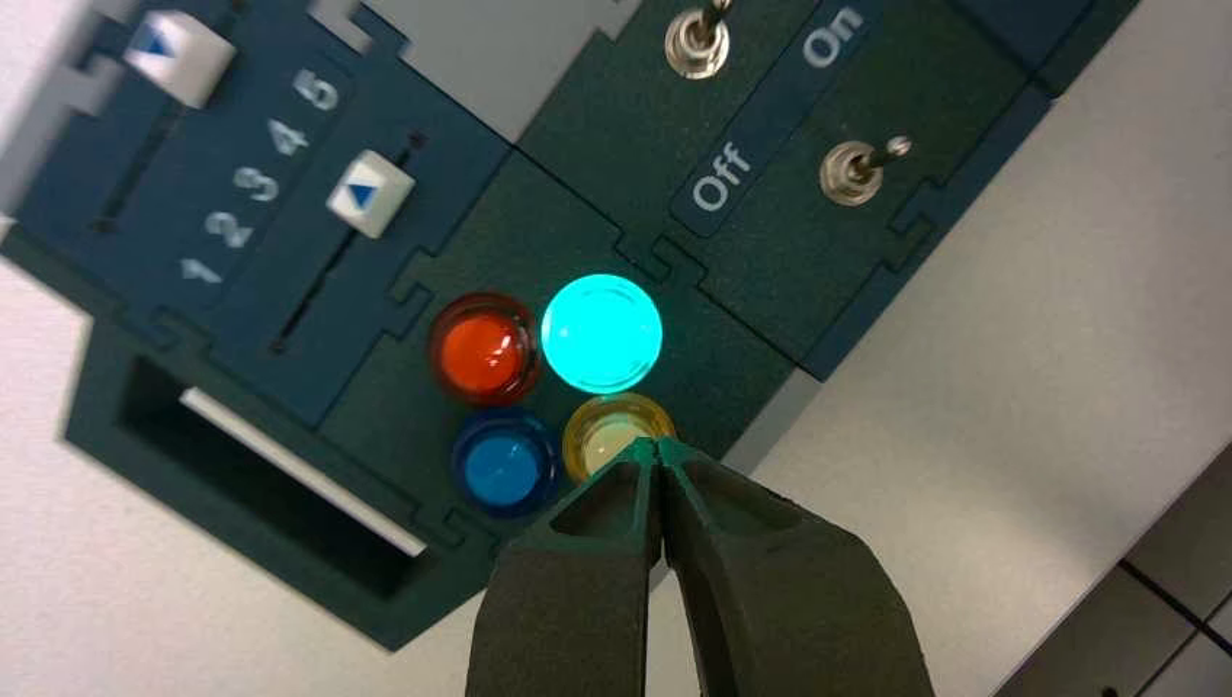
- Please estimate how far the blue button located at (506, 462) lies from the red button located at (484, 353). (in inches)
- 1.3 in
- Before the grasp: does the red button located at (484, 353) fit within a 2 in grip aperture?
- yep
